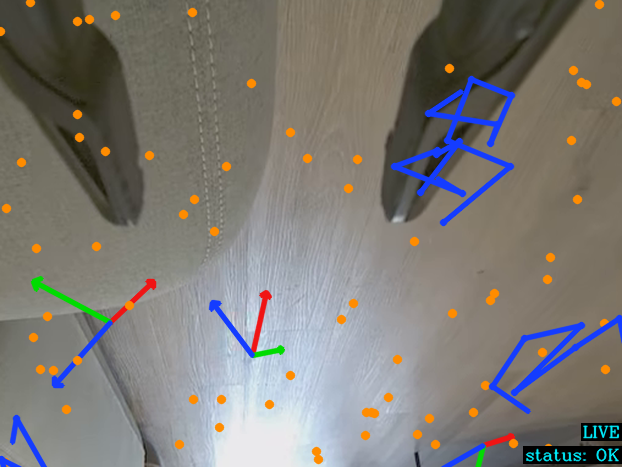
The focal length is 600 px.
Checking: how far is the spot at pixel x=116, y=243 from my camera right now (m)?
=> 0.309 m from the camera.
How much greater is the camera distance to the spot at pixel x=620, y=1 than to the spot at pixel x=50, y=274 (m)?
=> That's about 0.346 m.
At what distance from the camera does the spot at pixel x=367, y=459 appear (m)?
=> Around 2.180 m.
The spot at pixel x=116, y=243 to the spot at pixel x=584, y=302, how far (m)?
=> roughly 1.150 m
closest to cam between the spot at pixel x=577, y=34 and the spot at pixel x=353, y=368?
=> The spot at pixel x=577, y=34 sits closer.
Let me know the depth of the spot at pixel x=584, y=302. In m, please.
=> The depth is 1.249 m.
